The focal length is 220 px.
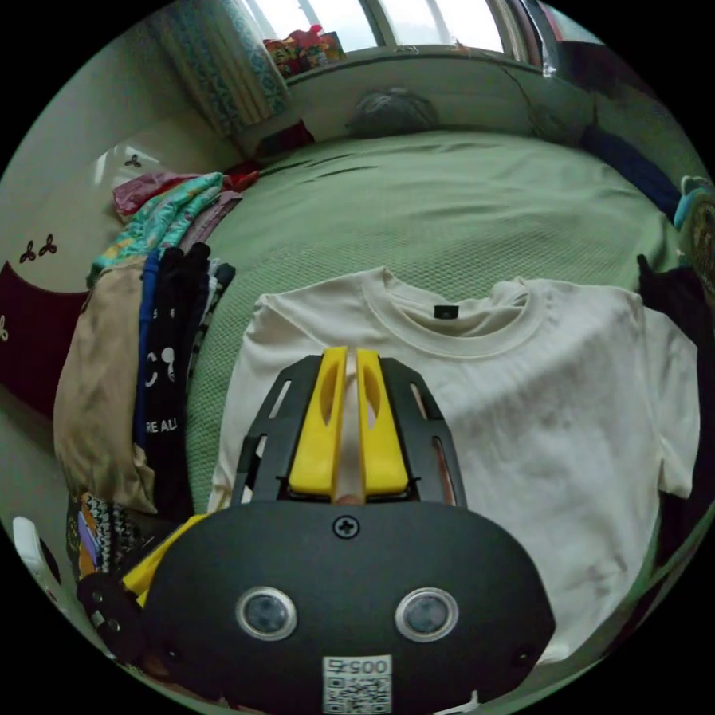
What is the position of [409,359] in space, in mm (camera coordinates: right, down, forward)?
(45, 2, 191)

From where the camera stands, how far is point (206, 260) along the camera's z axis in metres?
0.290

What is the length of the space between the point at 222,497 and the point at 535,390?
310 mm

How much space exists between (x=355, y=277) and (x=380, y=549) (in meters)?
0.237

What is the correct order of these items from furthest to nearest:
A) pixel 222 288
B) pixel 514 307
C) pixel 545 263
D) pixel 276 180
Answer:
pixel 276 180 > pixel 222 288 > pixel 545 263 > pixel 514 307

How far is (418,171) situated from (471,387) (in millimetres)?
502

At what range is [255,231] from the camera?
423 mm

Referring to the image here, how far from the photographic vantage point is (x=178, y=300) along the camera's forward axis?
0.223 m

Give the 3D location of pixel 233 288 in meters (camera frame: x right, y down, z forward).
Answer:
(-0.202, -0.113, 0.320)

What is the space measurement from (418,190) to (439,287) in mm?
256

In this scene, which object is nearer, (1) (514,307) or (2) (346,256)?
(1) (514,307)

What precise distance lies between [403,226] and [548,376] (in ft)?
0.867

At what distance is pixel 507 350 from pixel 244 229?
0.592 metres

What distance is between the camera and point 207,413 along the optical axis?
0.226 meters

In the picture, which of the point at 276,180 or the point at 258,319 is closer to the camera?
the point at 258,319

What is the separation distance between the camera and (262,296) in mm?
244

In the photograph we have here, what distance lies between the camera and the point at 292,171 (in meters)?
0.642

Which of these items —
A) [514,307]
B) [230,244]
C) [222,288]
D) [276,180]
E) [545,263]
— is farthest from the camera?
[276,180]

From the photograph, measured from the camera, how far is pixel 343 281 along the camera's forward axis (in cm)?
23.9

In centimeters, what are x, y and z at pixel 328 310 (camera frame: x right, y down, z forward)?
(-3.1, -5.1, 23.6)

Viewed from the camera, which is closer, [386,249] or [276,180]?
[386,249]

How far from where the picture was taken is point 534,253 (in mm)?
216

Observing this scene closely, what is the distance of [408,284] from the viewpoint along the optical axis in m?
0.235
